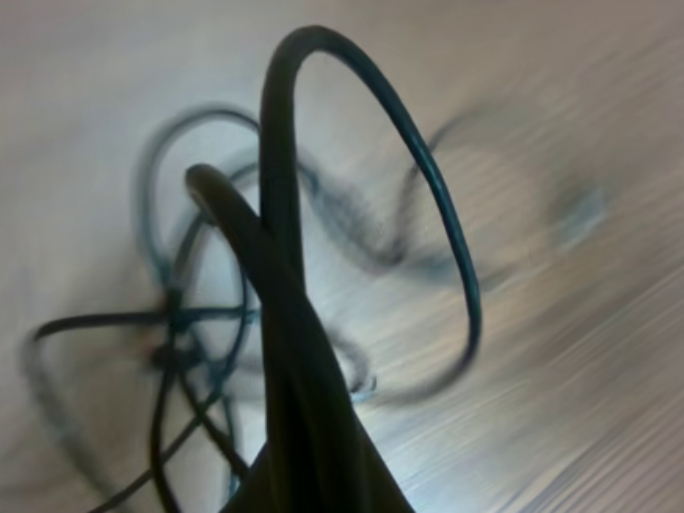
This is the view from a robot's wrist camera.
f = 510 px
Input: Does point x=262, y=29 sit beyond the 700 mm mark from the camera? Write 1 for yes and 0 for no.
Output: 0
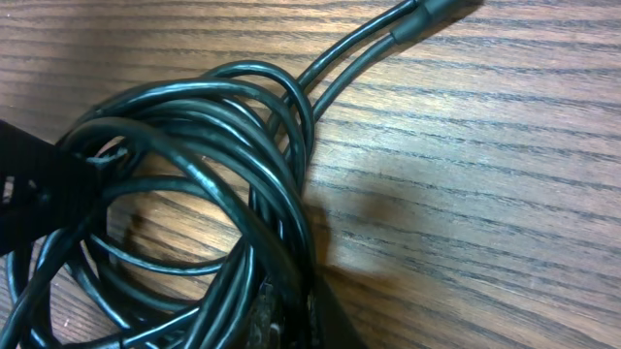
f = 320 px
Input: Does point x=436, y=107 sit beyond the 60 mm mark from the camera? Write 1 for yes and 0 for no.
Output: 1
